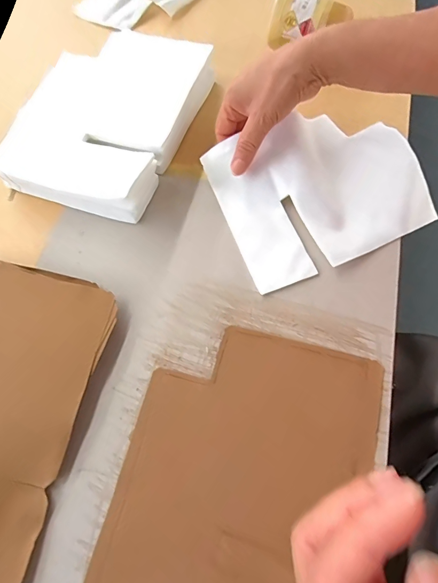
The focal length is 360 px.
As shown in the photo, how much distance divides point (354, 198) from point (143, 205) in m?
0.226

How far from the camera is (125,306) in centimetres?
36.1

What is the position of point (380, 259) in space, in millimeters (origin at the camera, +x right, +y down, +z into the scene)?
(159, -32, 347)

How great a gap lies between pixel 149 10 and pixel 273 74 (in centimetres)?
32.4

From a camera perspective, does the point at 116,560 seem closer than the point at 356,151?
Yes

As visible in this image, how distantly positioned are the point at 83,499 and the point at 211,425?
0.119 m

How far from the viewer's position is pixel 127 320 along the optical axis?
1.166ft

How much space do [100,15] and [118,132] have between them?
10.48 inches

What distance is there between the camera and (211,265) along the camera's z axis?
14.43 inches

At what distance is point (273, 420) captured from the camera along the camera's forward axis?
30.9 cm

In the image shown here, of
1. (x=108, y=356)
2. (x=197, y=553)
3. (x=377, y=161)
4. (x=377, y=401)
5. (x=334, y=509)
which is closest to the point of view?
(x=334, y=509)

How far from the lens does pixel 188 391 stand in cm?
32.2

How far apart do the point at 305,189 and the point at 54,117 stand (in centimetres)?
29.2

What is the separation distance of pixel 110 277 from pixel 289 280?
7.23 inches

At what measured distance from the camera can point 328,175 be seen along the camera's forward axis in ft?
1.254

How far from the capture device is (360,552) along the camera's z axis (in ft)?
0.405

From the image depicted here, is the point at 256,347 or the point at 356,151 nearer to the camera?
the point at 256,347

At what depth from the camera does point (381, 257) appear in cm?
34.8

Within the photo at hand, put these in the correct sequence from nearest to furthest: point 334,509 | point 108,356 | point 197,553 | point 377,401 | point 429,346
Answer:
point 334,509
point 197,553
point 377,401
point 108,356
point 429,346

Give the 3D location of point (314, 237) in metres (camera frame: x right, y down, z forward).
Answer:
(0.096, -0.055, 0.355)

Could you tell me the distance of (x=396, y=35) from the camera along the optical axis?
0.274 metres

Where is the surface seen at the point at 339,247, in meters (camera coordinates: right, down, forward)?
(0.120, -0.044, 0.350)

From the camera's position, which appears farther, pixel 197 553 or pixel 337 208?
pixel 337 208
